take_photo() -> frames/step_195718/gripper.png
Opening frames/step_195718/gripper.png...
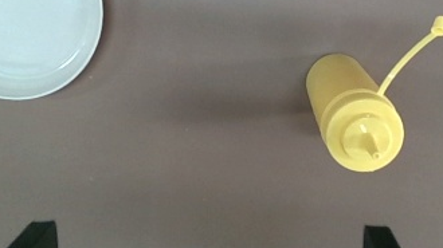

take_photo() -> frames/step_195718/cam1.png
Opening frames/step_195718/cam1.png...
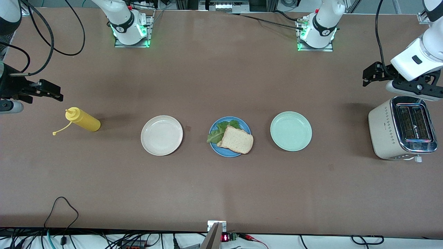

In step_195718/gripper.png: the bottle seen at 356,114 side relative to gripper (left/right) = right
